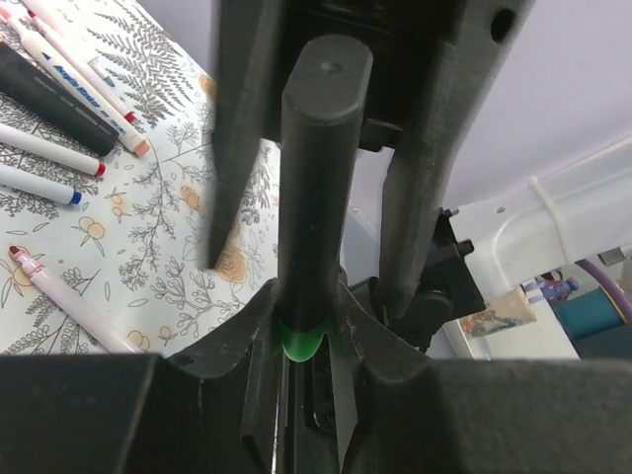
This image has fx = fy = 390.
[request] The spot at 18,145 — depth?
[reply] roughly 19.9 cm
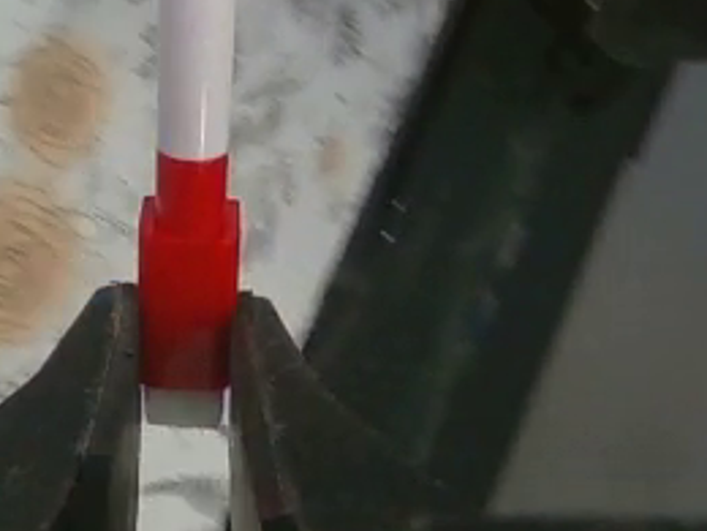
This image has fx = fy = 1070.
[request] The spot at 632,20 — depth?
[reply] roughly 21.8 cm
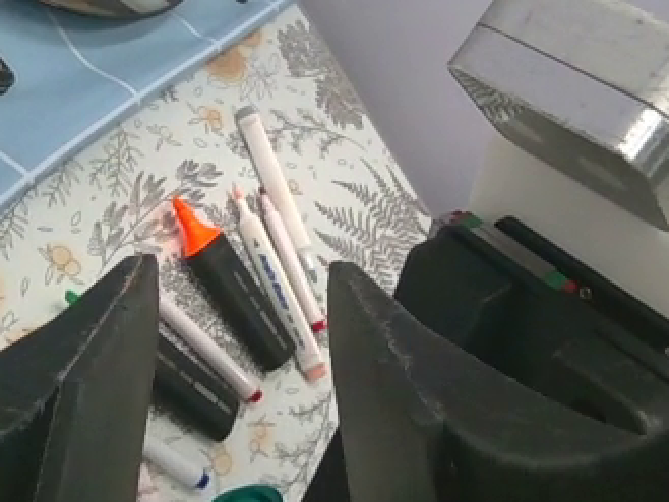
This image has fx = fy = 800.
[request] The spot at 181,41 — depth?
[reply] roughly 44.6 cm
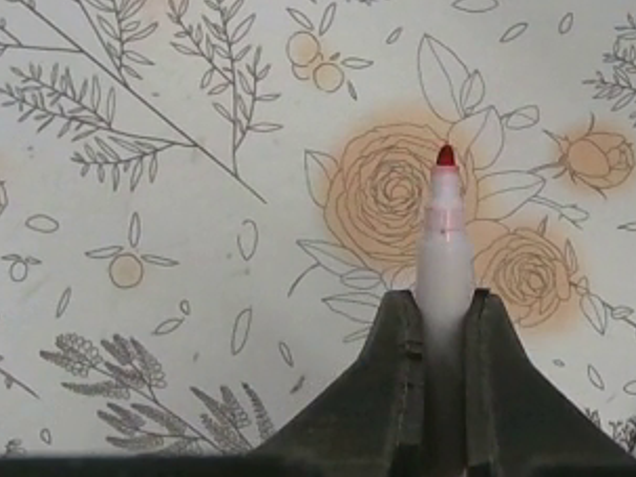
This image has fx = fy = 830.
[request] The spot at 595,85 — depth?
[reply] roughly 22.2 cm
